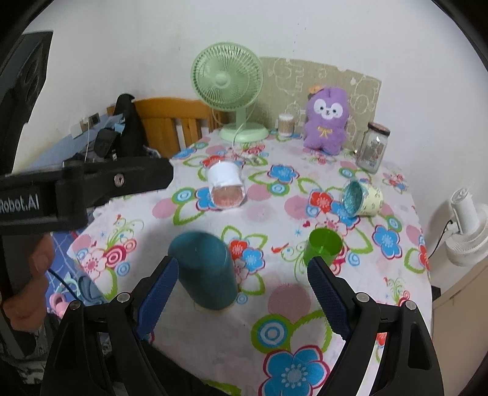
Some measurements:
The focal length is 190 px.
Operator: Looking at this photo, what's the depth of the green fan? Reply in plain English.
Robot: The green fan has a depth from the camera of 405 millimetres.
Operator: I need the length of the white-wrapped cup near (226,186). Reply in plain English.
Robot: The longest side of the white-wrapped cup near (226,186) is approximately 91 millimetres.
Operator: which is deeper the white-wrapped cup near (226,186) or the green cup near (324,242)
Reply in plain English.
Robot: Checking the white-wrapped cup near (226,186) against the green cup near (324,242), the farther from the camera turns out to be the white-wrapped cup.
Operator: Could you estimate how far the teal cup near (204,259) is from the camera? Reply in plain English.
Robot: From the viewpoint of this photo, the teal cup near (204,259) is 159 millimetres away.
